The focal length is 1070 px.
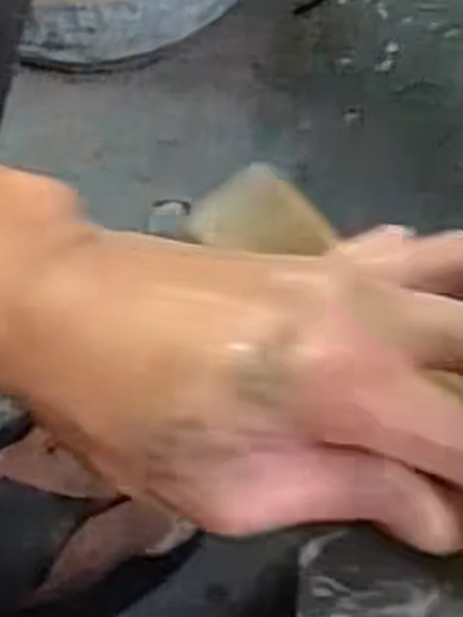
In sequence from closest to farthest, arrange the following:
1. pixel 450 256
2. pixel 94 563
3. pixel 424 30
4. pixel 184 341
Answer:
pixel 184 341, pixel 450 256, pixel 94 563, pixel 424 30

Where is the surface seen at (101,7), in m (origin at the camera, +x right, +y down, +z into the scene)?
(-0.082, -0.187, 0.652)

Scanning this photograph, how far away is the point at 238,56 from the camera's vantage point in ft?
2.373

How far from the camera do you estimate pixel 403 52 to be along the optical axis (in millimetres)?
706

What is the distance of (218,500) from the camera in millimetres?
282

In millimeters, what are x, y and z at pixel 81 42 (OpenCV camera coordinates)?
(-98, -171, 679)

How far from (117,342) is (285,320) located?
42 mm

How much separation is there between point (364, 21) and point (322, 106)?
78mm

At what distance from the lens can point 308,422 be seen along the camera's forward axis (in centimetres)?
26.8

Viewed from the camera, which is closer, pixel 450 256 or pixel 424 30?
pixel 450 256

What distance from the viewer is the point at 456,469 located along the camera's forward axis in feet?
0.920

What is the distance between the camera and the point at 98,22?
2.178 ft

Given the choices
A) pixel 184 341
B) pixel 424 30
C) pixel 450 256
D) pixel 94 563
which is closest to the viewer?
pixel 184 341

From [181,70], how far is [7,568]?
1.133 feet

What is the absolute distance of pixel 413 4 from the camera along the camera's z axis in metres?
0.722

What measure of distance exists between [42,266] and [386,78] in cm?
46.9

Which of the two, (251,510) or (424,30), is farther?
(424,30)

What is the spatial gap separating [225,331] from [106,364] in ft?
0.099

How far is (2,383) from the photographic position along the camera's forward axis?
0.923 ft

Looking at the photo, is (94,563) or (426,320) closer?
(426,320)

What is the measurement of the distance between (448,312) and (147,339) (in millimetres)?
79

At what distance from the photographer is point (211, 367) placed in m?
0.268

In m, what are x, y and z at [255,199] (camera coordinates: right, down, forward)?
(0.008, -0.037, 0.360)
